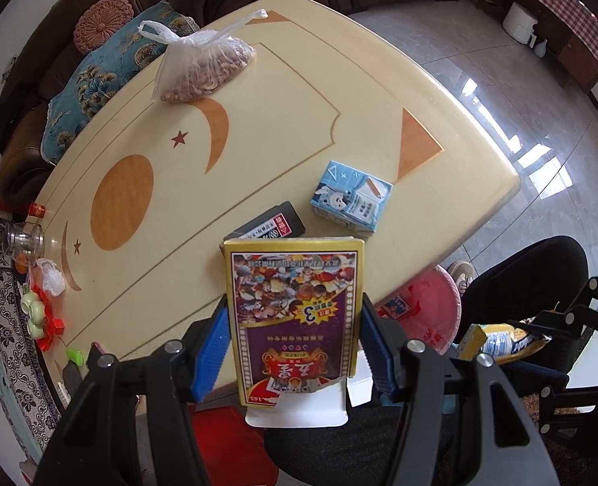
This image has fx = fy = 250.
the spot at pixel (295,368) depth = 0.106 meters.
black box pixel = (272,225)
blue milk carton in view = True.
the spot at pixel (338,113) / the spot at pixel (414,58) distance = 0.980 meters.
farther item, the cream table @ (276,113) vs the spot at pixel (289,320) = The cream table @ (276,113).
